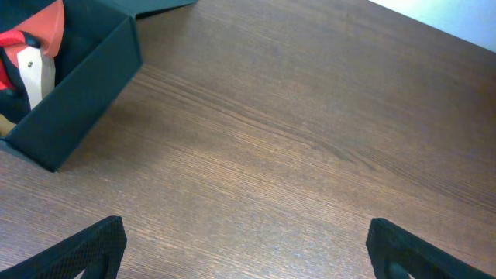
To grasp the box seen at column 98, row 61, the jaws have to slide left.
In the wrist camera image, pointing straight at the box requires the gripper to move up.
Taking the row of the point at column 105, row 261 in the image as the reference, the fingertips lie above it.
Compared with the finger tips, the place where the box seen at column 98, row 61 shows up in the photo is higher.
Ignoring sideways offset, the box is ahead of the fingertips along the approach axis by 20.4 centimeters.
